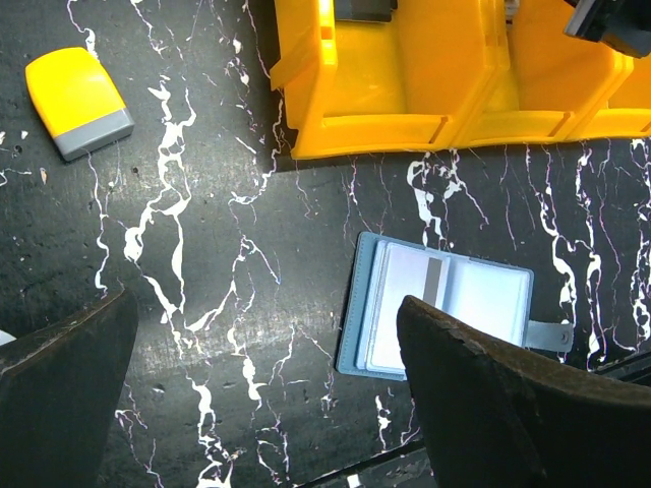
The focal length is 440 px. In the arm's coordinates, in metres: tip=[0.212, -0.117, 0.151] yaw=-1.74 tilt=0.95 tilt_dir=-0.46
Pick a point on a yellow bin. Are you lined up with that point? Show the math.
Yellow bin: at (438, 80)
Where the gripper would land if it went straight down: (184, 280)
Offset right in the image ≈ 0.165 m
Offset up in the image ≈ 0.136 m
Image right, in the arm's axes = (cos(yaw), sin(yaw)) = (cos(-1.74), sin(-1.74)) = (-0.168, -0.986)
Image up, in the arm's axes = (-sin(yaw), cos(yaw)) = (0.986, -0.168)
Move = offset right × image right + offset up × image up = 0.165 × (-0.168, -0.986) + 0.136 × (0.986, -0.168) = (0.106, -0.186) m
Target = tip + move = (0.212, -0.117) + (0.106, -0.186) = (0.318, -0.303) m
Length of the move = √(0.106² + (-0.186)²) = 0.214 m
Lined up (within 0.02 m)? 0.214 ≥ 0.02, so no
